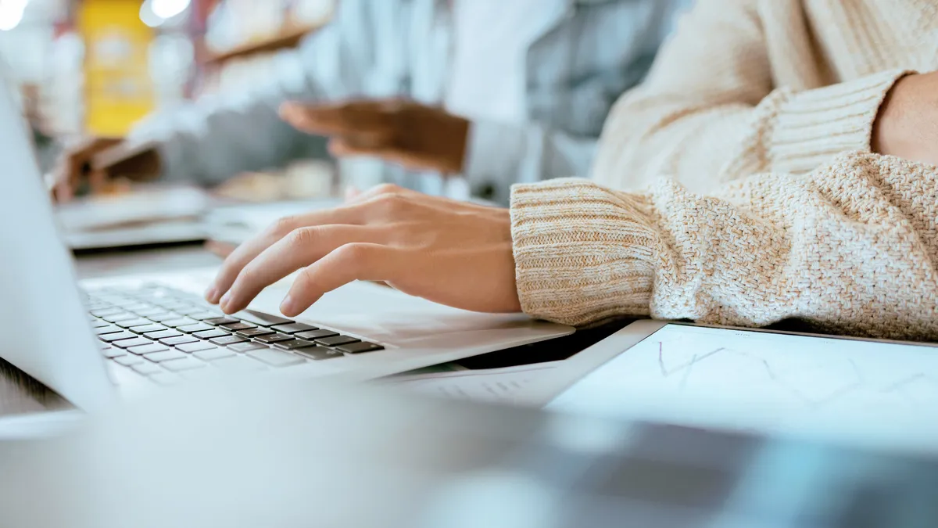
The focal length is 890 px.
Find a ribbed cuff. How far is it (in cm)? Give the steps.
Position in the image: (581, 251)
Edge pixels: (511, 189), (648, 311)
Size in pixels = sqrt((648 - 511)^2 + (311 - 189)^2) = 183 px
Actual size ≈ 10.6 cm
Distance from the camera = focal length * actual size / size in pixels = 890 * 10.6 / 183 = 51.6 cm
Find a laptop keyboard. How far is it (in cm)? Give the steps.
Position in the image: (202, 335)
Edge pixels: (93, 324), (380, 350)
Size in pixels = sqrt((380 - 93)^2 + (350 - 324)^2) = 288 px
Actual size ≈ 15.4 cm
Distance from the camera = focal length * actual size / size in pixels = 890 * 15.4 / 288 = 47.6 cm
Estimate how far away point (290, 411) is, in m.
0.303
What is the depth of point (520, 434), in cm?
30.0
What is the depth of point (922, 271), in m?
0.467
